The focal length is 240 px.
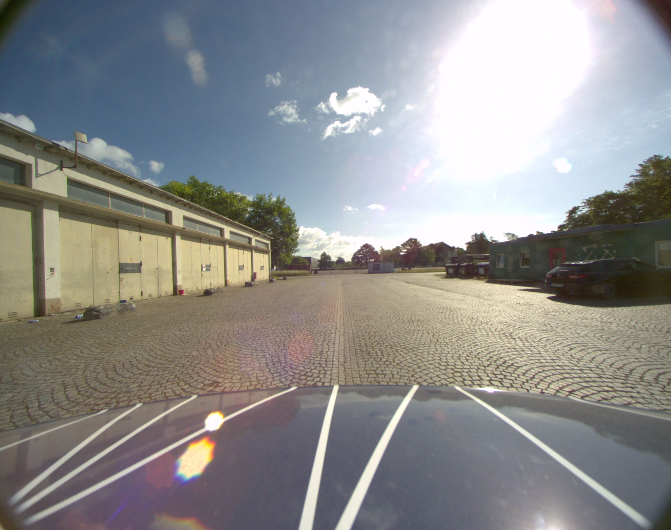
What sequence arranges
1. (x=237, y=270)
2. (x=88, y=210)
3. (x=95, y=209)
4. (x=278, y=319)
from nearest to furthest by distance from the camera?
(x=278, y=319), (x=88, y=210), (x=95, y=209), (x=237, y=270)

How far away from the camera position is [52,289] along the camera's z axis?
7.78 m

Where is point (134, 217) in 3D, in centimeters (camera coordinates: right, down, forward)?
(-958, -236, 1117)

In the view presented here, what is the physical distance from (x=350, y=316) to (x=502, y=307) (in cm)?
602

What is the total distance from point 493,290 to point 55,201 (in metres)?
20.1

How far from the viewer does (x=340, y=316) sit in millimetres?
8388

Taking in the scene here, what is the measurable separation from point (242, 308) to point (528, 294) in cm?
1381

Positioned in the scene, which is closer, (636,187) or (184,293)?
(184,293)

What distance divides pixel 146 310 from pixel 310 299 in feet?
22.8

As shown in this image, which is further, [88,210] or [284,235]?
[284,235]

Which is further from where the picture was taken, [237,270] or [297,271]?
[297,271]

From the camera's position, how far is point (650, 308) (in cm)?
782

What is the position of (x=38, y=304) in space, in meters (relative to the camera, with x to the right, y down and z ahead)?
(-9.49, 1.16, 7.48)

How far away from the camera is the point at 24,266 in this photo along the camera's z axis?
23.6 ft

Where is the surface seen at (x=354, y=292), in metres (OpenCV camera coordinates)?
(1.20, 1.66, 16.15)

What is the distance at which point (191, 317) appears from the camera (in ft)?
25.7

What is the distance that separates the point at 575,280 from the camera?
8722 millimetres

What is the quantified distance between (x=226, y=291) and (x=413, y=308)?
13.4 m

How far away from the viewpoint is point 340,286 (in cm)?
2099

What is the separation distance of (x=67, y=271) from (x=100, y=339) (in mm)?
5076

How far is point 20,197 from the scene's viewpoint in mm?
7027

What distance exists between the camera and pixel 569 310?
810 centimetres

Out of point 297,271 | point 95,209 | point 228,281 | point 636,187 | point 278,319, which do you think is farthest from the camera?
point 297,271
